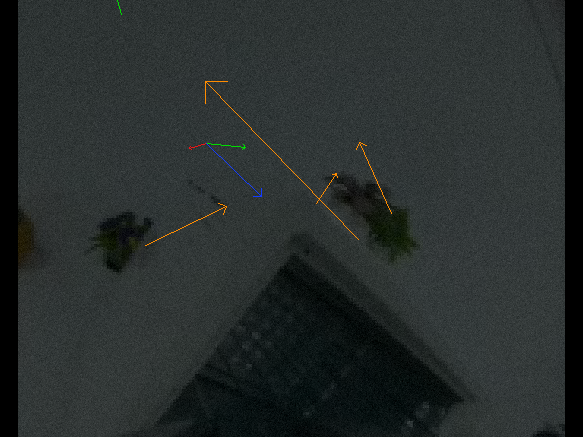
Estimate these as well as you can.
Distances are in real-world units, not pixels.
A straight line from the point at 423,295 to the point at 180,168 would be 70.4 centimeters long.
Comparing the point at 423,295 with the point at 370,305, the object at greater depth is the point at 423,295.
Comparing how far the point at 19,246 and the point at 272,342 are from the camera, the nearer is the point at 19,246.
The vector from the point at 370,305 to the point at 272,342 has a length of 32.1 centimeters.
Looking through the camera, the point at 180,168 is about 49.1 centimeters away.
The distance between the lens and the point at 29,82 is 36.5 centimeters.
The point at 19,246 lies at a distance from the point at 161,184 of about 23.5 centimeters.
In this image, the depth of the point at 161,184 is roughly 48.1 centimeters.
